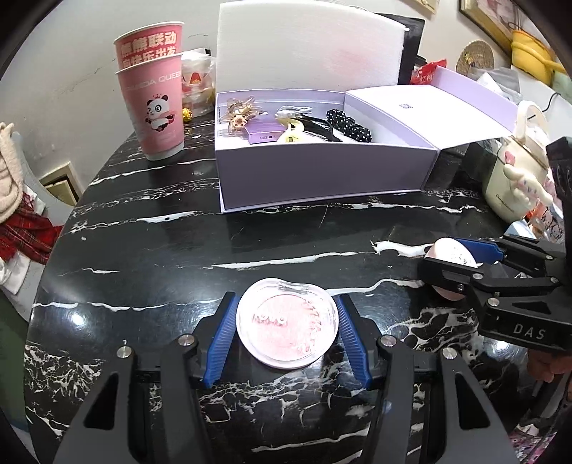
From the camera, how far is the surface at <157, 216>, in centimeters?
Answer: 17.1 centimeters
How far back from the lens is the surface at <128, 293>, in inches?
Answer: 4.8 inches
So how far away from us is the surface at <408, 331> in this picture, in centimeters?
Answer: 11.7 centimeters
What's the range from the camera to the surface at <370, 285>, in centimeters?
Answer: 13.9 centimeters
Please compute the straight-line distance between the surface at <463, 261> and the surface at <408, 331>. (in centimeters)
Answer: 6.9 centimeters
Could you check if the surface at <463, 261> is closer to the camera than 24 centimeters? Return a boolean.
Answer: True
